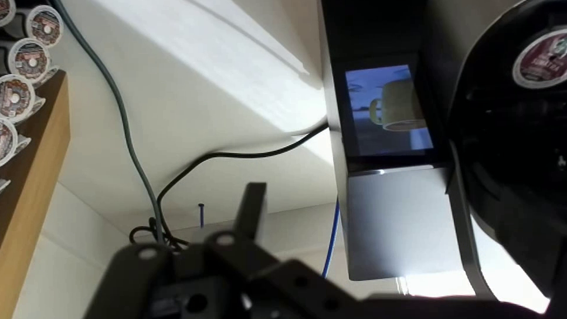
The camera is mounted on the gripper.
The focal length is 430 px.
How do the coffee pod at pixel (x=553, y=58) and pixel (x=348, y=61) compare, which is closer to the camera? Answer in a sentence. The coffee pod at pixel (x=553, y=58) and pixel (x=348, y=61) differ in depth, and the closer of them is the coffee pod at pixel (x=553, y=58).
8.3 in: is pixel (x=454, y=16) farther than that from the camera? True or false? True.
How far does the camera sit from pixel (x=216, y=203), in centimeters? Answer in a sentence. Looking through the camera, pixel (x=216, y=203) is about 96 cm away.
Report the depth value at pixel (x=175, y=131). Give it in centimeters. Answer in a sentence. Pixel (x=175, y=131) lies at roughly 76 cm from the camera.
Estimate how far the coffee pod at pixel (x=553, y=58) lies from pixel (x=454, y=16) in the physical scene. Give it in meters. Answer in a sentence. The actual distance between pixel (x=454, y=16) and the coffee pod at pixel (x=553, y=58) is close to 0.07 m.
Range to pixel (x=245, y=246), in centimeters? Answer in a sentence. In camera coordinates, pixel (x=245, y=246) has a depth of 11 cm.
